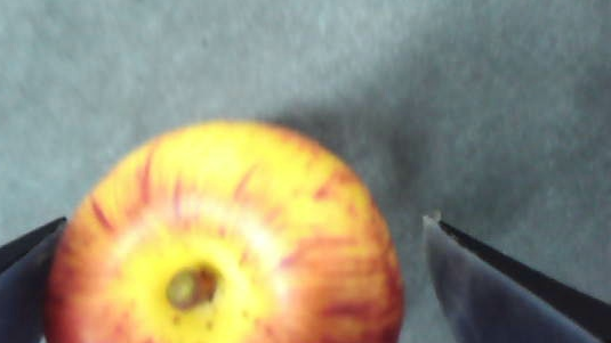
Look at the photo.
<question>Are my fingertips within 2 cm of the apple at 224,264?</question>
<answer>no</answer>
